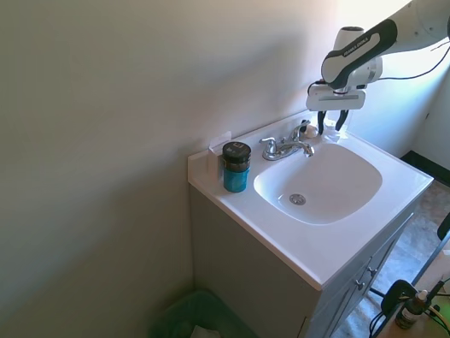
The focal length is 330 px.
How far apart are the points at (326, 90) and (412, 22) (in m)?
0.37
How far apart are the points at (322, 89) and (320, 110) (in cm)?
7.7
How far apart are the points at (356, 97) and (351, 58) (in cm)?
28.2
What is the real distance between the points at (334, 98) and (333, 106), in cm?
2.6
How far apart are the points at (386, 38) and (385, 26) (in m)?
0.03
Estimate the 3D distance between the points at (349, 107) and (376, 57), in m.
0.33
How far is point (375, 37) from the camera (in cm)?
76.4
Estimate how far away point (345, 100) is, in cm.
109.6
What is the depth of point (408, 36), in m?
0.73
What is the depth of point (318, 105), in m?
1.09
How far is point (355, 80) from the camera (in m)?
0.91
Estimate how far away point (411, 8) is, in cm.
70.9
